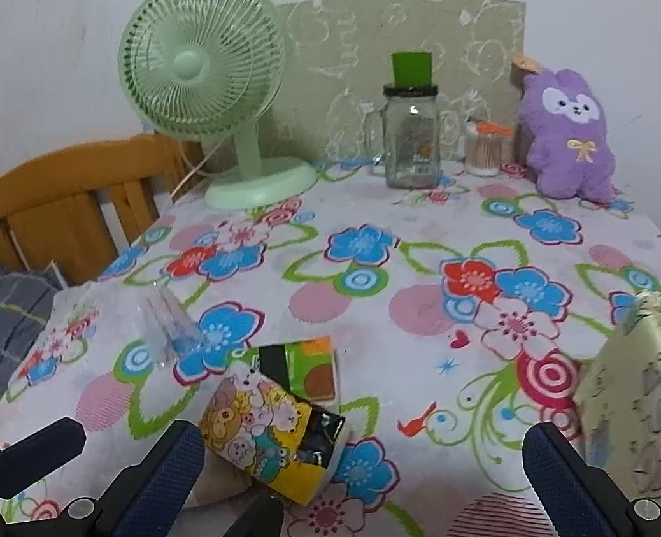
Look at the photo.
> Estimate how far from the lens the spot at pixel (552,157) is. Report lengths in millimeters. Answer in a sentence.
From where the picture was taken, the spot at pixel (552,157) is about 450 millimeters away.
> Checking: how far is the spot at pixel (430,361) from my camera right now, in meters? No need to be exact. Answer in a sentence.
The range from the camera to the spot at pixel (430,361) is 0.26 meters.
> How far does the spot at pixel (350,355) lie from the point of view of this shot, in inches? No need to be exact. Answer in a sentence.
In camera coordinates, the spot at pixel (350,355) has a depth of 11 inches.
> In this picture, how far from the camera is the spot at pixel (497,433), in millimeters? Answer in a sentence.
The distance between the lens and the spot at pixel (497,433) is 200 millimeters.
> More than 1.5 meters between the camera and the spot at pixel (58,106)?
no
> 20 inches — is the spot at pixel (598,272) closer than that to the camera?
yes
